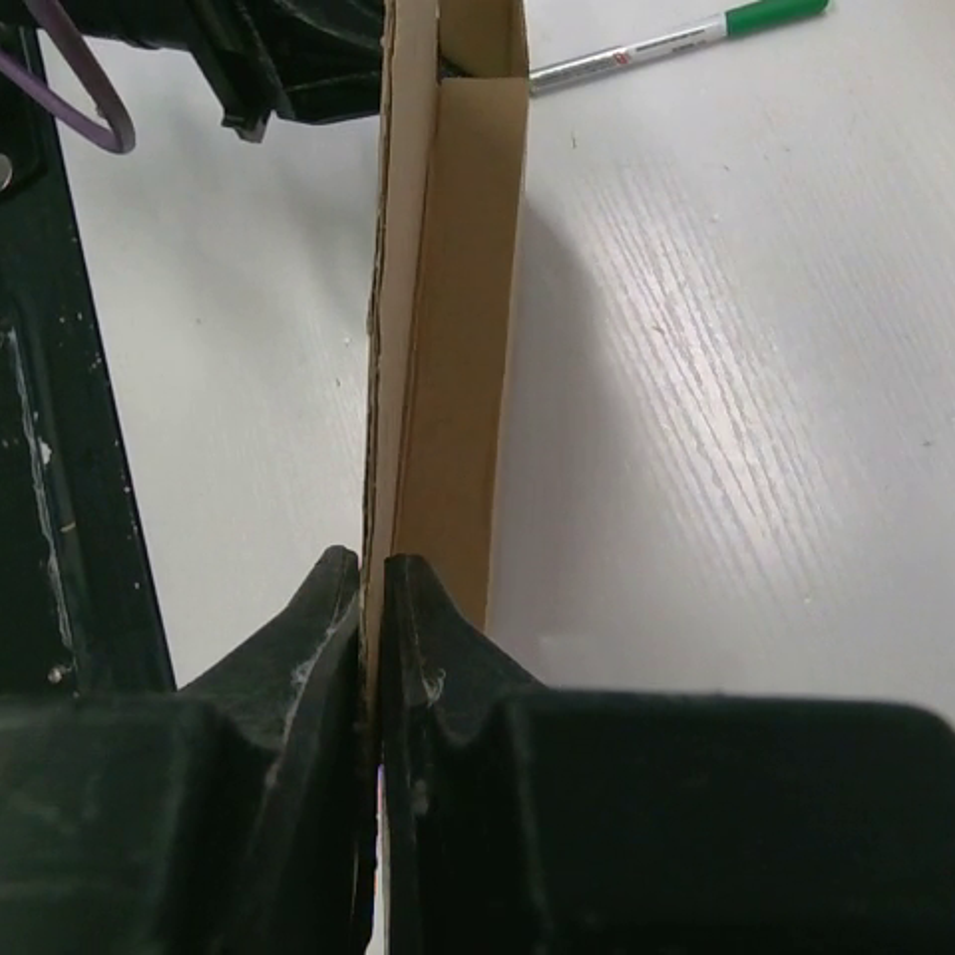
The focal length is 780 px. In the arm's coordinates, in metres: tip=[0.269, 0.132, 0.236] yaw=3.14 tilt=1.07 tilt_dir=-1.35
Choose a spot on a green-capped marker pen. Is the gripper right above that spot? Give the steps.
Green-capped marker pen: pixel (705, 30)
Where the gripper would land: (571, 586)
Error right in the image ≈ 0.074 m
Error up in the image ≈ 0.255 m
Image right, in the arm's axes = (cos(yaw), sin(yaw)) = (cos(3.14), sin(3.14)) = (-1.000, 0.002)
Image up, in the arm's axes = (-sin(yaw), cos(yaw)) = (-0.002, -1.000)
Move = error right × image right + error up × image up = 0.074 × (-1.000, 0.002) + 0.255 × (-0.002, -1.000) = (-0.075, -0.255) m
New position = tip + move = (0.269, 0.132) + (-0.075, -0.255) = (0.194, -0.123) m
Distance to move = √((-0.075)² + (-0.255)²) = 0.266 m
Lined up (within 0.02 m)? 0.266 ≥ 0.02, so no
